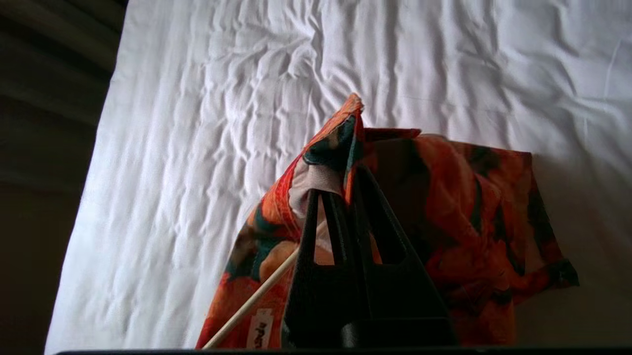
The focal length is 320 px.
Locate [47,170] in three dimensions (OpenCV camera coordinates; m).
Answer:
(-0.937, -0.023, 1.091)

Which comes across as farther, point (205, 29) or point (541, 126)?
point (205, 29)

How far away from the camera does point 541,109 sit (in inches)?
13.75

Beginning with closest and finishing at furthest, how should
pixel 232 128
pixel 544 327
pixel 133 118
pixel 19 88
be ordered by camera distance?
pixel 544 327 → pixel 232 128 → pixel 133 118 → pixel 19 88

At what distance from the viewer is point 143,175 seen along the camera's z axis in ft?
2.06

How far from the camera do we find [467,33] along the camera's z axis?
0.40m

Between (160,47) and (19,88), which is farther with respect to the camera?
(19,88)

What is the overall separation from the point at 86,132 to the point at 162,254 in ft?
3.10

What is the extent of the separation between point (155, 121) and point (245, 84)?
0.23m

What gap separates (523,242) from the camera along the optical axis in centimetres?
30.4

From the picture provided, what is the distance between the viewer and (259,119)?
0.53 m

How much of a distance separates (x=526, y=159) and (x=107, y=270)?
683 millimetres

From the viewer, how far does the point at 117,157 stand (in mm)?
668

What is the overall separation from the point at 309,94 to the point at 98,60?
1.10 meters

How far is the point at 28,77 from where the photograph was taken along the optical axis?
1046 millimetres

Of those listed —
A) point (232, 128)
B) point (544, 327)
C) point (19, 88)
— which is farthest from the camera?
point (19, 88)

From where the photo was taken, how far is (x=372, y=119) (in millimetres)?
438

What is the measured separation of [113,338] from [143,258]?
0.461 feet

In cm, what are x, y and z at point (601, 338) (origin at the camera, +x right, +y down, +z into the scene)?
(26.2, 14.9, 28.7)

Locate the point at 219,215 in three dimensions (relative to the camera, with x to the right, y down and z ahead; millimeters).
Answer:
(-160, 62, 523)

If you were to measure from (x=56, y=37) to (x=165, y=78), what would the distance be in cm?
71.0

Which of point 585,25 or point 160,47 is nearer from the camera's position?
point 585,25

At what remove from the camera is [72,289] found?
0.59 meters
